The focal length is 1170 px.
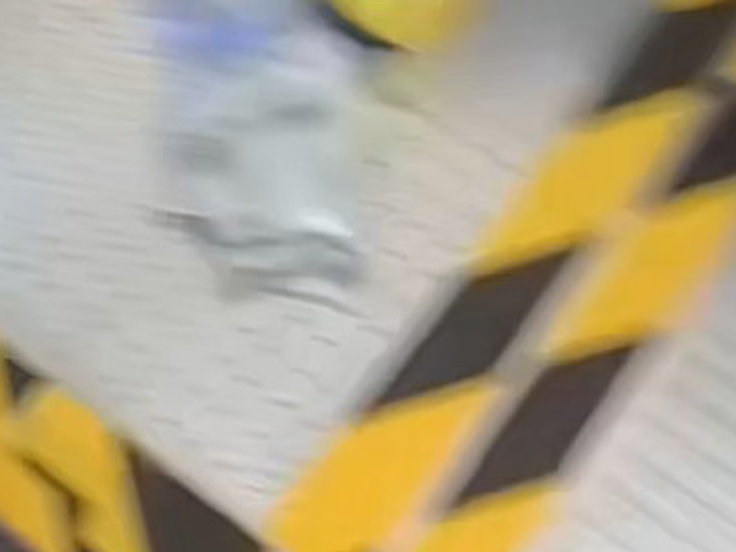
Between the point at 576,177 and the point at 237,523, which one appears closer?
the point at 237,523

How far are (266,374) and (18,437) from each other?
100mm

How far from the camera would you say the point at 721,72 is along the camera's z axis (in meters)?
0.53

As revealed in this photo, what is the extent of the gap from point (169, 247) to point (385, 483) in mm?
129

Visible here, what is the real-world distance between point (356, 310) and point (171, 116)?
0.389 feet

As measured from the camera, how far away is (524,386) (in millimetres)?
469

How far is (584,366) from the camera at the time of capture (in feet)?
1.56

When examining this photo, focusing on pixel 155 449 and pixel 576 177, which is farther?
pixel 576 177

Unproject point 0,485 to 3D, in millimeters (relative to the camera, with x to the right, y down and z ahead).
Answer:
(-140, 80, 440)

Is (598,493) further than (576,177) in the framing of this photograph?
No

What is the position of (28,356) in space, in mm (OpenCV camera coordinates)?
(-135, 32, 459)

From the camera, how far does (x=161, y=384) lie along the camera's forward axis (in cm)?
45.8

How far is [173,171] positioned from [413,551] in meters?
0.18

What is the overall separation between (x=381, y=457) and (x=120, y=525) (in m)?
0.10

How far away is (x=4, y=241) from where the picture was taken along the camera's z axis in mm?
478

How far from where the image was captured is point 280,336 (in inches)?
18.44

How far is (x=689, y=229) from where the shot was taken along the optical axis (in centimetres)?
49.6

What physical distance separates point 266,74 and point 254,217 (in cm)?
7.4

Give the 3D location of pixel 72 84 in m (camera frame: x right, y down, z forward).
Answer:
(-0.131, -0.085, 0.509)

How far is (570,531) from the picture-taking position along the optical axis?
1.468 ft

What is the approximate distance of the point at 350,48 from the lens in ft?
1.72
